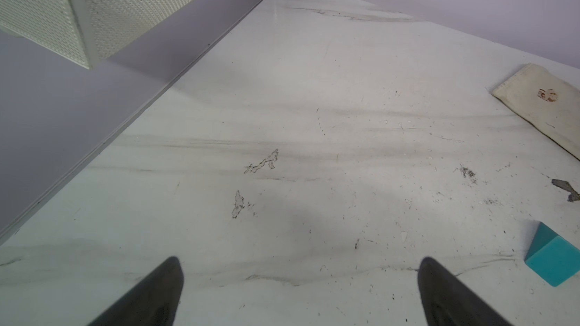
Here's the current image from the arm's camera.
What is the lateral distance, with direction, from the gripper tips to the teal block? 9.8 inches right
Along the gripper's pointing direction, how far is the fingertip plane from the teal block? ~3.6 inches
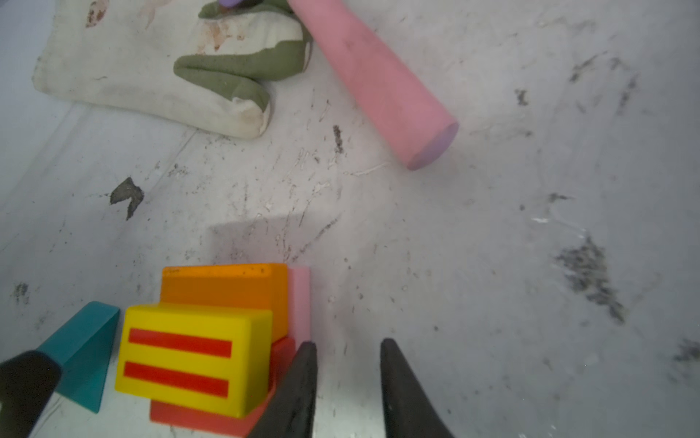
What is the lateral distance, with direction, from the gripper tips to the orange block at pixel <246, 286>? 1.5 inches left
Along the gripper's pointing direction, how far is the fingertip plane from the teal block at pixel <78, 345>? ~1.3 inches
